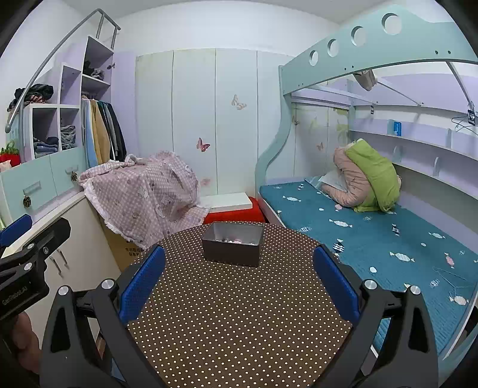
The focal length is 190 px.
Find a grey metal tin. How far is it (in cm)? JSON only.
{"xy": [232, 248], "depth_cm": 42.2}
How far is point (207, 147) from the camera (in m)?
1.646
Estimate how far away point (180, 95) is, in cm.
143.3
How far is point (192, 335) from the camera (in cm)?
24.8
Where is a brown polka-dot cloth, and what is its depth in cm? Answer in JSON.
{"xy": [239, 313], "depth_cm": 29.8}
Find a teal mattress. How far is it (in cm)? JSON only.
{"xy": [373, 233], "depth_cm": 93.1}
